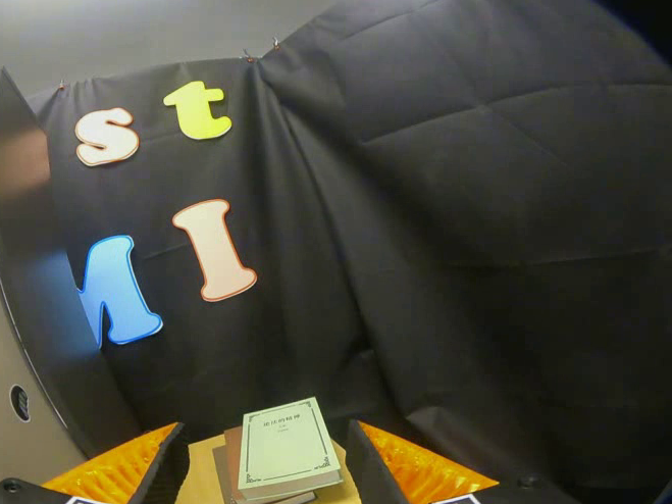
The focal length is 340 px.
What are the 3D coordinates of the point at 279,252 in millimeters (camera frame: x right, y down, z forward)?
(-158, 1, 920)

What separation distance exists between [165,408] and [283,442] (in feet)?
1.63

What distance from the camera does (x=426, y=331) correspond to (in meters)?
0.76

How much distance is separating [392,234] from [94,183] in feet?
2.75

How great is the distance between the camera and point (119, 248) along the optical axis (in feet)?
2.40

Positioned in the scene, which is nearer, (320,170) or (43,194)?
(43,194)

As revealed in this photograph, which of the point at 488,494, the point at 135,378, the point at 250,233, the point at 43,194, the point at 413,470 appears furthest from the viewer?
the point at 250,233

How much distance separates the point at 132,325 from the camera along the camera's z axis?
0.70 meters

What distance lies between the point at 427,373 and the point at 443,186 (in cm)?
50.7

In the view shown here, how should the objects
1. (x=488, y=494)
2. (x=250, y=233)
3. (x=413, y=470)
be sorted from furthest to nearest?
(x=250, y=233)
(x=413, y=470)
(x=488, y=494)

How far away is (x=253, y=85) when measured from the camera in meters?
1.03

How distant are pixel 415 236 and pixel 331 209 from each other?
0.23 metres

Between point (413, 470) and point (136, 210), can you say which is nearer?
point (413, 470)

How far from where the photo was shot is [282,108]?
3.195ft

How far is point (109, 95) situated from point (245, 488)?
1296 millimetres

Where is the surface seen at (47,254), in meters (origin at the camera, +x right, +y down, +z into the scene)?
(-0.471, -0.014, 0.388)

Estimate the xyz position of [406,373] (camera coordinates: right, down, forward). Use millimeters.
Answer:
(192, 342, 773)

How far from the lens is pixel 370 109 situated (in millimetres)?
778

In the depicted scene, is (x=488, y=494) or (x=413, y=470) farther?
(x=413, y=470)

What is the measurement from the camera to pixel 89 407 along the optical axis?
31.6 centimetres

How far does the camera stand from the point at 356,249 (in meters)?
0.83

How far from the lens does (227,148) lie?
956mm

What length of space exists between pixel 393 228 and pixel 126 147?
0.82m
